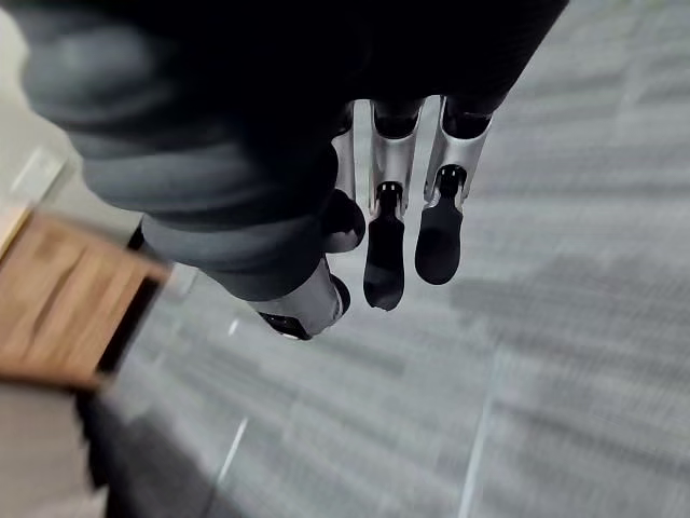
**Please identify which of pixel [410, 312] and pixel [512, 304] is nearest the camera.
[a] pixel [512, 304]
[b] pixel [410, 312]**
a

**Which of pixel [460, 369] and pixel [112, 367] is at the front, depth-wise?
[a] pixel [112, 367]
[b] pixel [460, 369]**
b

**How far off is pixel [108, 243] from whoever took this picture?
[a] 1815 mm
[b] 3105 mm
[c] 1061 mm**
c

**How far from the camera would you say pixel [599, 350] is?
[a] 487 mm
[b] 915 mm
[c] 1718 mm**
a

